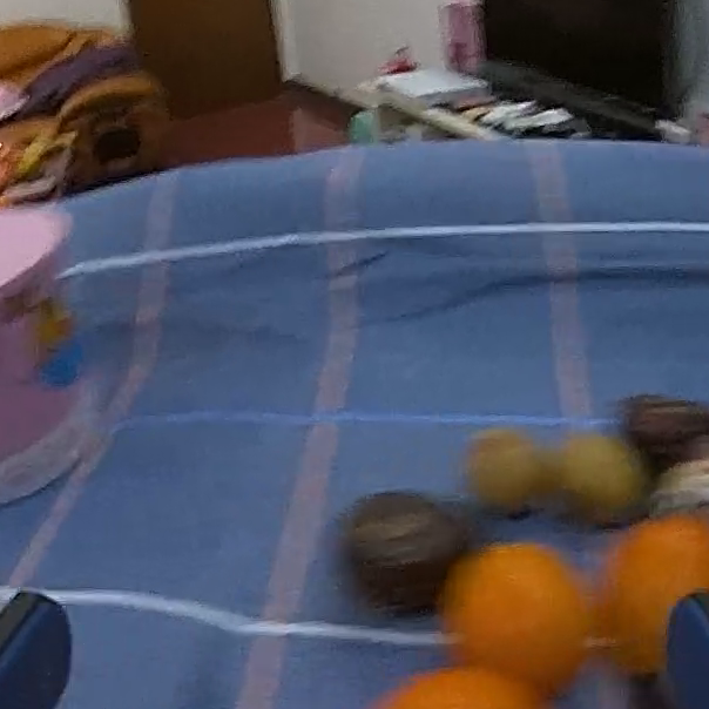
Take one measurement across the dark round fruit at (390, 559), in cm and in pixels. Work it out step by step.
Real size ≈ 3.2 cm
Endpoints: (367, 599), (428, 499)
Apparent size = √((428 − 367)² + (599 − 499)²) = 117 px
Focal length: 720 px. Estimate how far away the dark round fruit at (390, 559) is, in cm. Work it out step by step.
Depth = focal length × real size / apparent size = 720 × 3.2 / 117 = 19.7 cm
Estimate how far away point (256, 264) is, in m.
0.314
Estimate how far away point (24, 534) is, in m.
0.228
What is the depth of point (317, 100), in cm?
387.1
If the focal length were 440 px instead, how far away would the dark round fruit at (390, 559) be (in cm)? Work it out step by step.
Depth = focal length × real size / apparent size = 440 × 3.2 / 117 = 12.0 cm
